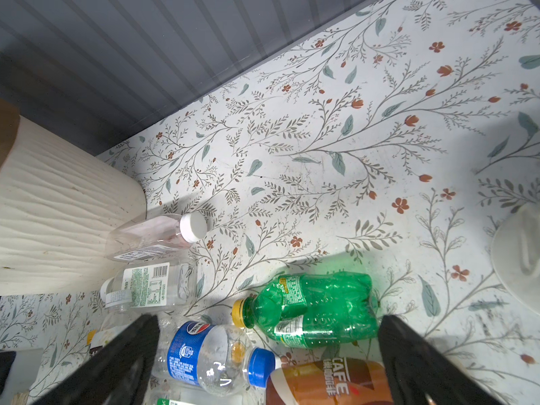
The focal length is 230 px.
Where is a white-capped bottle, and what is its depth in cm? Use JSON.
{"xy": [169, 232], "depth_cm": 32.4}
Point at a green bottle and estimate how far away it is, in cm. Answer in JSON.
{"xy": [311, 311], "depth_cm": 22.1}
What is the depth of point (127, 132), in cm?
56.7
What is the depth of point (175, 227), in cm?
32.1
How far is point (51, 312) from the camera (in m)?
0.455
